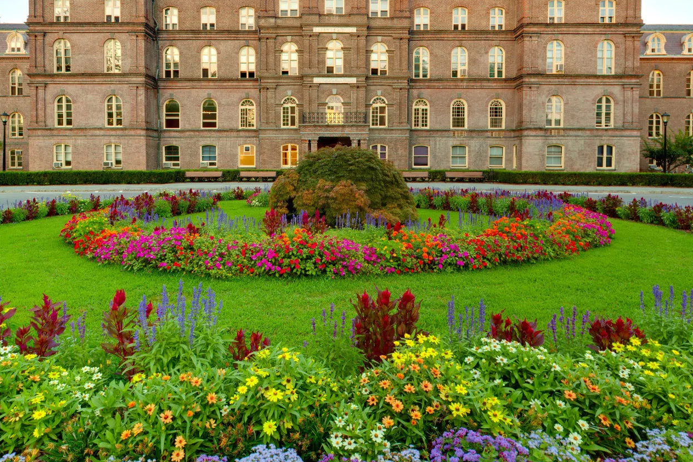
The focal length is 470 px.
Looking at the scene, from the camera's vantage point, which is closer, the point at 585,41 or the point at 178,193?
the point at 178,193

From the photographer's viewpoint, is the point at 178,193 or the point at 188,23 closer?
the point at 178,193

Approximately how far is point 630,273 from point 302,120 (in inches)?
1046

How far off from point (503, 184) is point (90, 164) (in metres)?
29.1

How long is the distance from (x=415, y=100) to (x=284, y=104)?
33.2 ft

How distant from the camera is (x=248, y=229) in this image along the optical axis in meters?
10.1

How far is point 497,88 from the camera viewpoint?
35.1m

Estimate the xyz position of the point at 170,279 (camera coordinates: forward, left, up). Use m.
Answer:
(7.78, 2.91, -0.74)

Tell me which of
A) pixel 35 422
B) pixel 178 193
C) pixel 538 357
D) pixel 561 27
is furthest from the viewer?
pixel 561 27

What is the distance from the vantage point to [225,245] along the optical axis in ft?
27.4

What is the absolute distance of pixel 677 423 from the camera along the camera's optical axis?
3289 millimetres

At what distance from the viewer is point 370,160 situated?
470 inches

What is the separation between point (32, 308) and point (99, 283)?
4.12 ft

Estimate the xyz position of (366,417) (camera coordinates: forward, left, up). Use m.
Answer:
(3.24, -0.13, -1.18)

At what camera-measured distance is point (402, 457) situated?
9.67 feet

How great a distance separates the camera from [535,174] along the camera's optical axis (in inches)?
1214

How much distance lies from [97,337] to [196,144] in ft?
104

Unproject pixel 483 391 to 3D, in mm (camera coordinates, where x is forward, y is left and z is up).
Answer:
(3327, -911, -1046)

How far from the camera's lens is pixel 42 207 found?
14.1 metres

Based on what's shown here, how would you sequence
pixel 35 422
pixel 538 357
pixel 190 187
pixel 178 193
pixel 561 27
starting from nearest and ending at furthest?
pixel 35 422 → pixel 538 357 → pixel 178 193 → pixel 190 187 → pixel 561 27

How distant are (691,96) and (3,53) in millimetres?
58123

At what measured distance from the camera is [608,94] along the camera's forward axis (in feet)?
110

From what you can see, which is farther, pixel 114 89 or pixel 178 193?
pixel 114 89
